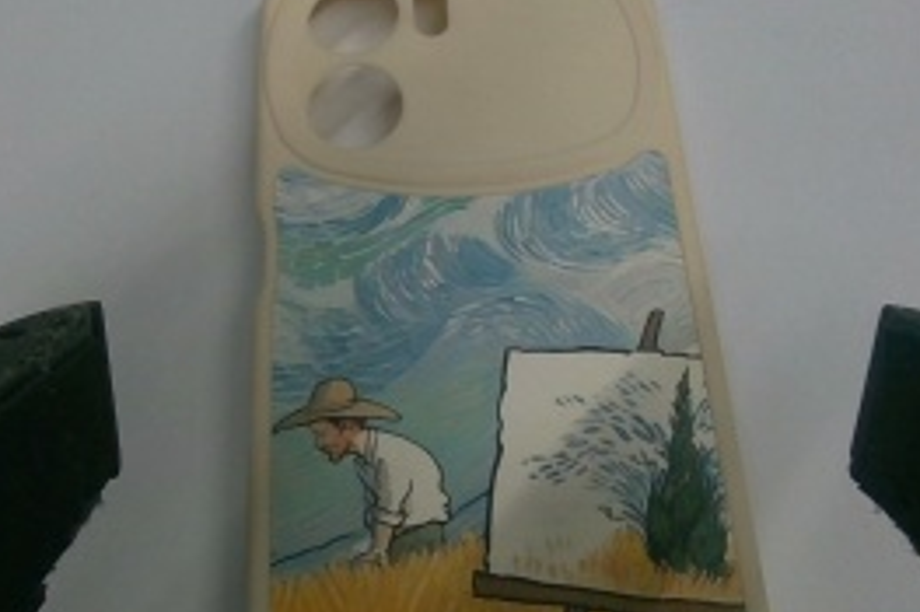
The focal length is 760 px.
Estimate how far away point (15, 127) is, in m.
0.163
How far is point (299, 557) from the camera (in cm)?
12.5
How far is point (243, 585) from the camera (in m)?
0.133
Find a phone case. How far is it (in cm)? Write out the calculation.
Pixel: (487, 386)
Edge pixels: (260, 319), (711, 319)
Size in the image = 711 - 260 = 451 px
Physical size ~ 8.2 cm
Distance = focal length * physical size / size in the image = 760 * 8.2 / 451 = 13.8 cm
